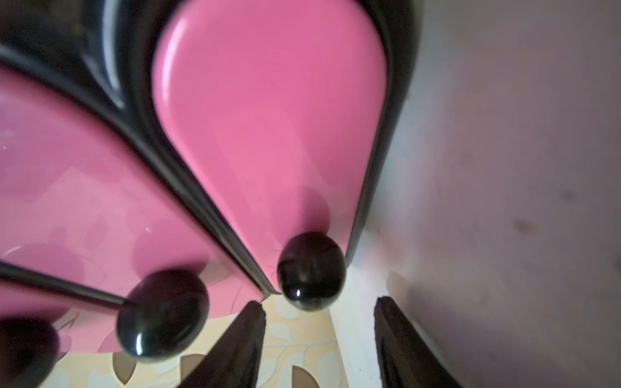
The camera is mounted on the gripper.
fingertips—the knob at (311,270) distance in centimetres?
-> 3 cm
